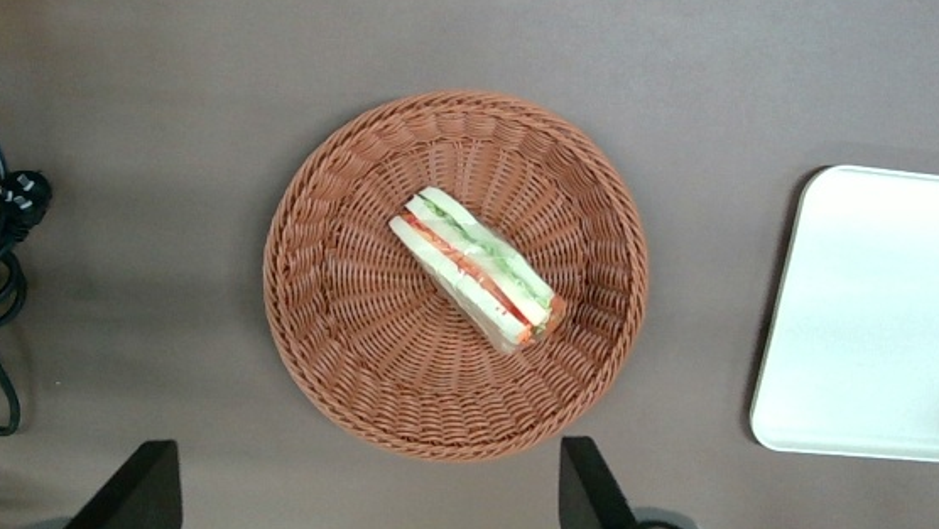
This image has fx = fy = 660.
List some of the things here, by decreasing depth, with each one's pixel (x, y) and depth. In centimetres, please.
brown wicker basket: [357, 325]; 54.5 cm
sandwich: [480, 271]; 45.9 cm

